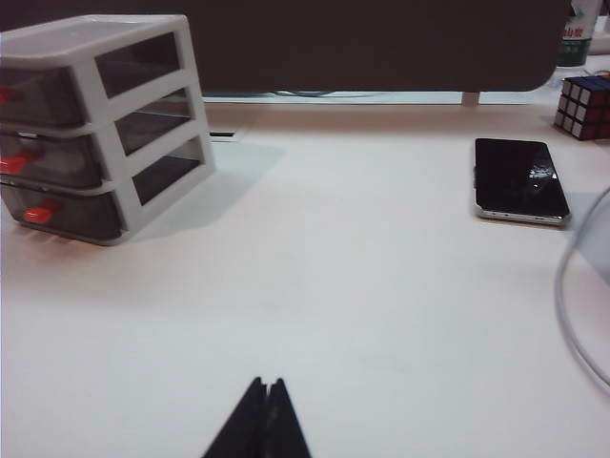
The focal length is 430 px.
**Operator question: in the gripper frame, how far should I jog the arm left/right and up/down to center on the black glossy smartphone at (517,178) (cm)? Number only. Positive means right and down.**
[+20.3, +9.9]

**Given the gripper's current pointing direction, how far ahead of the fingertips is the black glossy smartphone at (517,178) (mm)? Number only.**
328

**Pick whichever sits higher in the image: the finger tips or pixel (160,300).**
pixel (160,300)

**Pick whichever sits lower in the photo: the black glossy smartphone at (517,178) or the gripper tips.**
the gripper tips

